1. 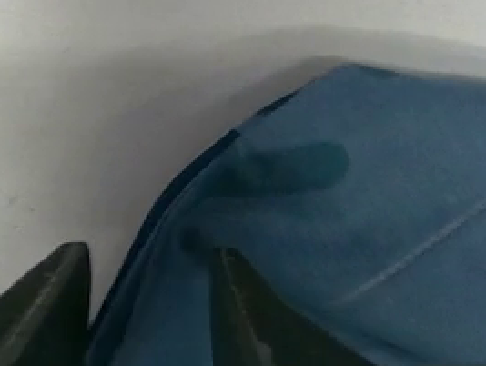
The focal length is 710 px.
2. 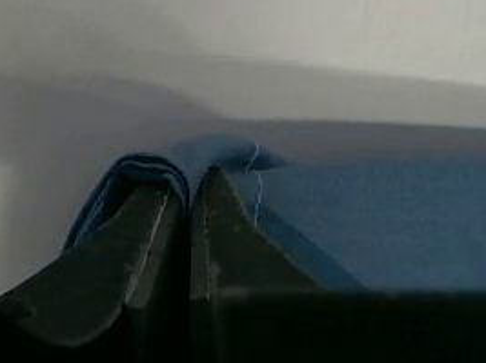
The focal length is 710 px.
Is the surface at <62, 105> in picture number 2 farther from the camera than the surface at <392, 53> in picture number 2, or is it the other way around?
Comparing the surface at <392, 53> in picture number 2 and the surface at <62, 105> in picture number 2, the more distant object is the surface at <392, 53> in picture number 2.
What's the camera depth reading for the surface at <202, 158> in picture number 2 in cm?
Along the camera's viewing axis, the surface at <202, 158> in picture number 2 is 19.7 cm out.
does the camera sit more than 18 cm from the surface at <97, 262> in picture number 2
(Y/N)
N
